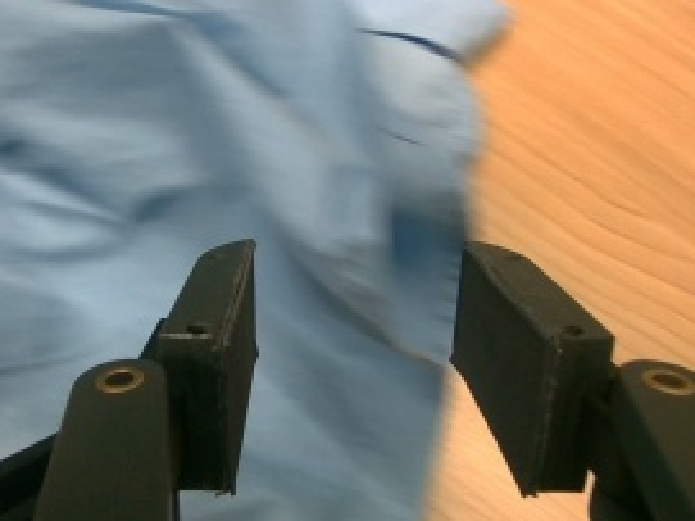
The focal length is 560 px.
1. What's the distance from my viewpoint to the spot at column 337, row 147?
184 mm
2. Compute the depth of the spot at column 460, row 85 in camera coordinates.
208 mm
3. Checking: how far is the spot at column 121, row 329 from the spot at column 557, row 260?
141 mm
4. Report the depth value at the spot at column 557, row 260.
185 mm
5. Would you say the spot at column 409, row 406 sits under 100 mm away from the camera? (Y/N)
N
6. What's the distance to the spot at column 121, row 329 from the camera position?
170 mm
